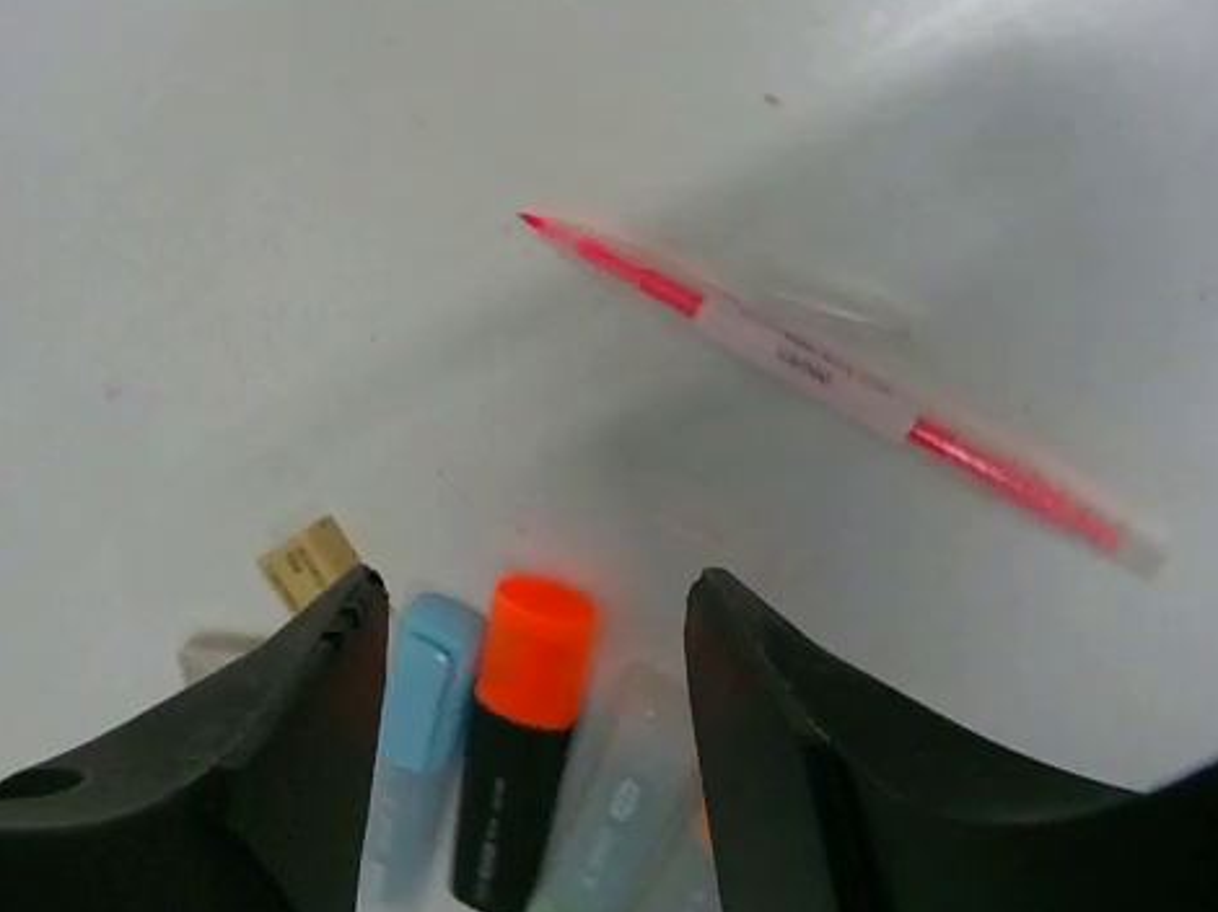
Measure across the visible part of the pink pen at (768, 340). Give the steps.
Actual size ≈ 14.1 cm
Edge pixels: (549, 217), (1161, 562)
Size in pixels = √((1161 - 549)² + (562 - 217)²) = 703 px
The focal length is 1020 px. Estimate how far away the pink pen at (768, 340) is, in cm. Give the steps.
Depth = focal length · actual size / size in pixels = 1020 · 14.1 / 703 = 20.5 cm
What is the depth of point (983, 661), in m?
0.21
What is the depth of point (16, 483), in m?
0.32
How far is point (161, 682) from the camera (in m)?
0.32
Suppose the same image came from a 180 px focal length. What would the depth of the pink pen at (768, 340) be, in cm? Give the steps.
Depth = focal length · actual size / size in pixels = 180 · 14.1 / 703 = 3.6 cm
